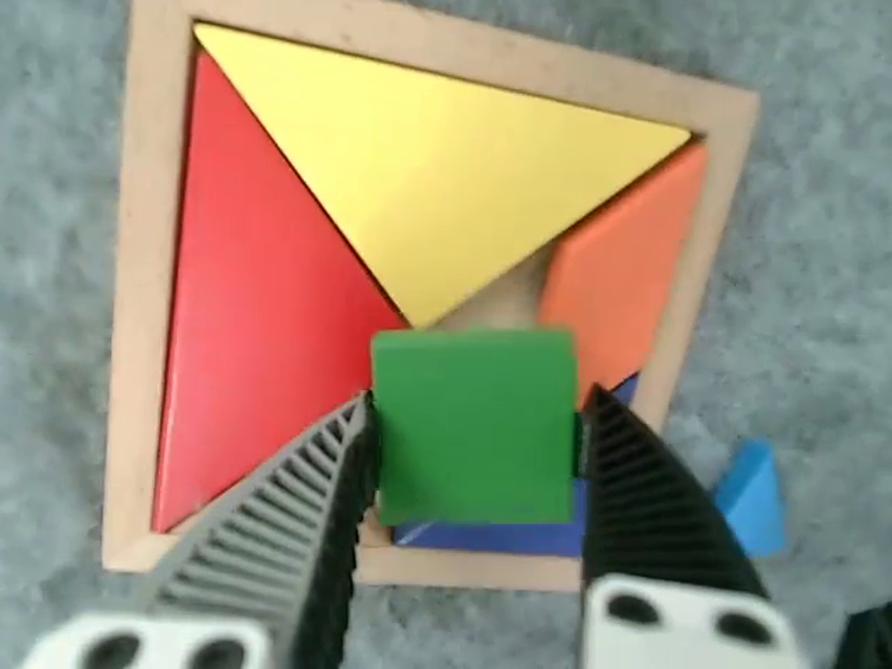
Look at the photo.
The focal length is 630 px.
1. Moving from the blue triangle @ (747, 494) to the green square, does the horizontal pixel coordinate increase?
no
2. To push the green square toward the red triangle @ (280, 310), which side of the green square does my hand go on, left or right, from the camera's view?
right
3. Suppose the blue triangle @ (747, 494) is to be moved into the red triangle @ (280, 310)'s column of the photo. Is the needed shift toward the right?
no
